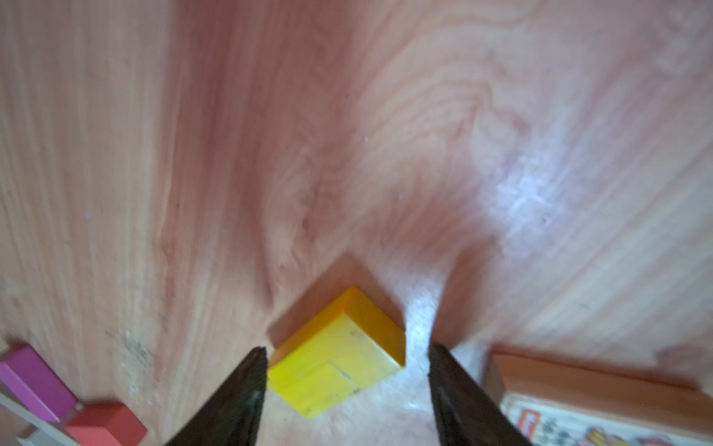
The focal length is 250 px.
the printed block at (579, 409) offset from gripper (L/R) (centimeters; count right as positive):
+7.0
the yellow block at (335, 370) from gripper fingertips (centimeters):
0.7
